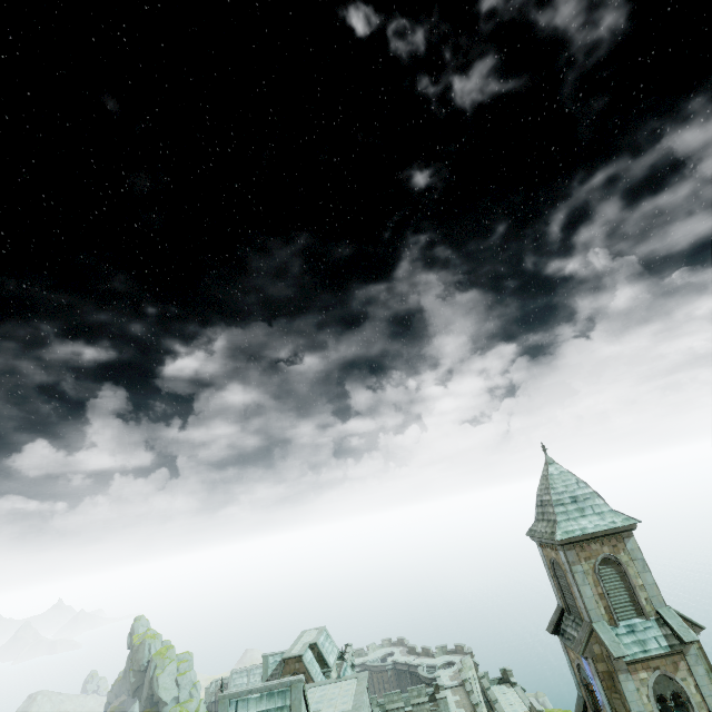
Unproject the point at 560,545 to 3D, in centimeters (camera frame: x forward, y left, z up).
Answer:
(2412, -1383, -1285)

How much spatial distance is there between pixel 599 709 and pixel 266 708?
21136 mm

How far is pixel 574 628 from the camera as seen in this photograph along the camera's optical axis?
24281mm

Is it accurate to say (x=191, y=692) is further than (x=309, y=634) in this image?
Yes

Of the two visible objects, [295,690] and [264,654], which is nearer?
[295,690]

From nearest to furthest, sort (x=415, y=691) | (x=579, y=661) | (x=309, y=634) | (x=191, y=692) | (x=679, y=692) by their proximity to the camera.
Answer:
1. (x=679, y=692)
2. (x=579, y=661)
3. (x=415, y=691)
4. (x=309, y=634)
5. (x=191, y=692)

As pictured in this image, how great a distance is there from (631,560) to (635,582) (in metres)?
1.26

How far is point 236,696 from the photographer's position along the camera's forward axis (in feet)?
75.6

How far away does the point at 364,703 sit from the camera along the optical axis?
83.6 feet

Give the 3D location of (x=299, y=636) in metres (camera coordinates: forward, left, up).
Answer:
(46.28, 7.30, -36.52)

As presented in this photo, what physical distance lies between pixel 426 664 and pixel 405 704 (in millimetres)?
27016

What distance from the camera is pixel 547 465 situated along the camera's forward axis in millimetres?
28125

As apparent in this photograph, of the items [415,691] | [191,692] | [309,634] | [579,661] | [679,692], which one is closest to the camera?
[679,692]

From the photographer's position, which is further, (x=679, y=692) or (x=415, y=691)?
(x=415, y=691)

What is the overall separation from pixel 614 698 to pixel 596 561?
23.2ft

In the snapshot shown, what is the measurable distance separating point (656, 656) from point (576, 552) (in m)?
6.06

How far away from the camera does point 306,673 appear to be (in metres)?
39.4

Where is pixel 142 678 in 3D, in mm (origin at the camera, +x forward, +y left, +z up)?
(72938, 43649, -65986)

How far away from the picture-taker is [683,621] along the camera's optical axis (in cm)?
2203

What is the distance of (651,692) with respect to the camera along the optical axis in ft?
66.6

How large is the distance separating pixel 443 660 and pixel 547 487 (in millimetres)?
58439

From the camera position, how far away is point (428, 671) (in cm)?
6303

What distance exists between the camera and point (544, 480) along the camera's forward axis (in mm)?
28031
